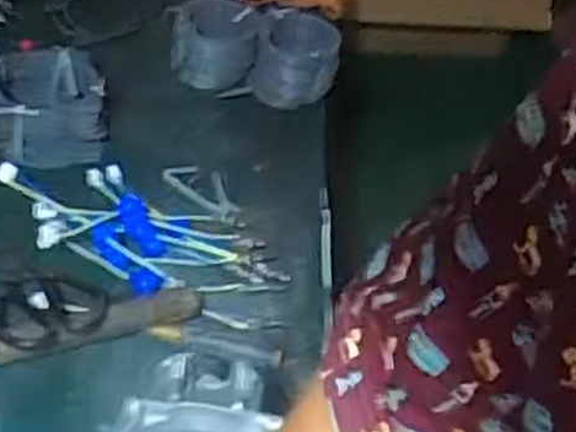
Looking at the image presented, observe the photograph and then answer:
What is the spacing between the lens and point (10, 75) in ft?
3.205

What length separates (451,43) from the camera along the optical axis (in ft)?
8.296

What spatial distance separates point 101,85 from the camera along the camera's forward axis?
982 mm

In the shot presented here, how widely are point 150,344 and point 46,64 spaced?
0.364 meters

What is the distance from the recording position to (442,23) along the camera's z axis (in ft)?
8.023

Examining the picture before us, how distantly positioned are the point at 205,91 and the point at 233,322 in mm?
353

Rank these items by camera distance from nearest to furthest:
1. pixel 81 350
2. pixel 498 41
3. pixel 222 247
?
pixel 81 350, pixel 222 247, pixel 498 41

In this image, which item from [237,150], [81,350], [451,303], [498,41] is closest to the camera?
[451,303]

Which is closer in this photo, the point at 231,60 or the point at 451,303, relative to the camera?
the point at 451,303

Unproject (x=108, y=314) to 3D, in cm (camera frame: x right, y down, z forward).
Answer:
(-16.2, 8.9, 81.6)

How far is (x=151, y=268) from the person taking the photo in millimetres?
904

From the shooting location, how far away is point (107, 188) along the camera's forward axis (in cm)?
96.3

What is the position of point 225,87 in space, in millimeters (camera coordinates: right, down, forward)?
(-80, -161, 1134)

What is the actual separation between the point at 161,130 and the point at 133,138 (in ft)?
0.140

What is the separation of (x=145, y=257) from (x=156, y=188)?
107mm

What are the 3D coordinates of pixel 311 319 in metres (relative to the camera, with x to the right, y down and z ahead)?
(0.020, 0.100, 0.912)

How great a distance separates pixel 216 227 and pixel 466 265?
0.642 meters

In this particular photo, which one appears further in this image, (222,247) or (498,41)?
(498,41)

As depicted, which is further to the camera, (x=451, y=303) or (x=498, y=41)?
(x=498, y=41)

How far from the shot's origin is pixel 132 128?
1.026 m

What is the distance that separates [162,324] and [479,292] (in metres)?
0.564

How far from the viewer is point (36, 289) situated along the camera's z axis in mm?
845

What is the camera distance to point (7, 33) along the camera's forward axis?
3.733 feet
